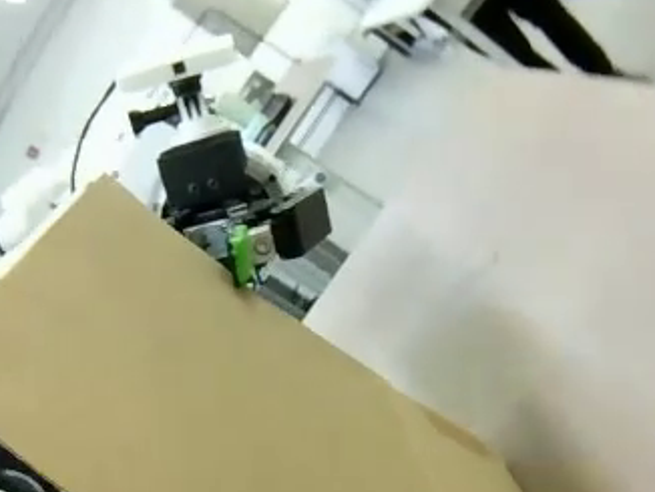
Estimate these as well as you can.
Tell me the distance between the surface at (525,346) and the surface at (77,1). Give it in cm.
Roughly 560.7 centimetres.
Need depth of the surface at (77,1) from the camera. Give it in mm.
That's 5273 millimetres.
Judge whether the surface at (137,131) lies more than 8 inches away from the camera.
Yes
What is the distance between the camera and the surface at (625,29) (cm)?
280.3 centimetres.
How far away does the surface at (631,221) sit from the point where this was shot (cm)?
About 42.5 centimetres from the camera.
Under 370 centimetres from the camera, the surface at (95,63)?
No
